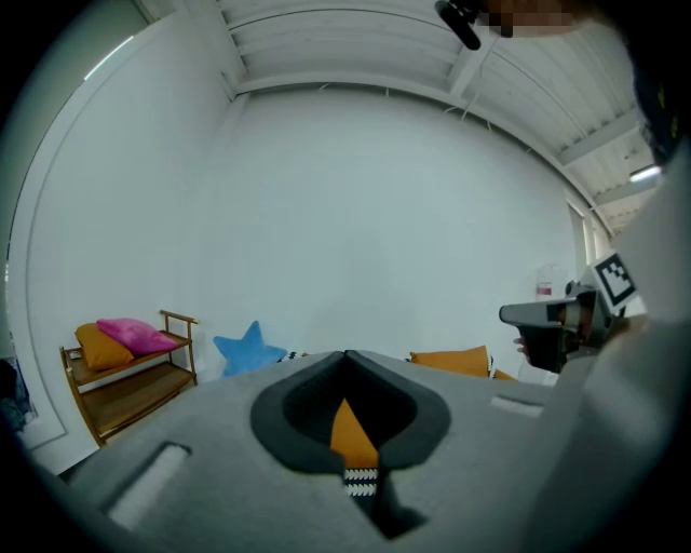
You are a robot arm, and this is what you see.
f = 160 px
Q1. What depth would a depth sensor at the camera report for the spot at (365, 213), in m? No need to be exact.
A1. 0.91 metres

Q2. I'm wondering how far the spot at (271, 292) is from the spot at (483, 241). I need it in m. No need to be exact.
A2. 1.43 metres

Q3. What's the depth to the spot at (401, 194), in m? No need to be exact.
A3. 0.93 metres

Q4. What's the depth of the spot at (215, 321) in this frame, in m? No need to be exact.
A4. 0.85 metres

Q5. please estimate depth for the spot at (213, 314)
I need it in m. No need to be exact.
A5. 0.85 metres

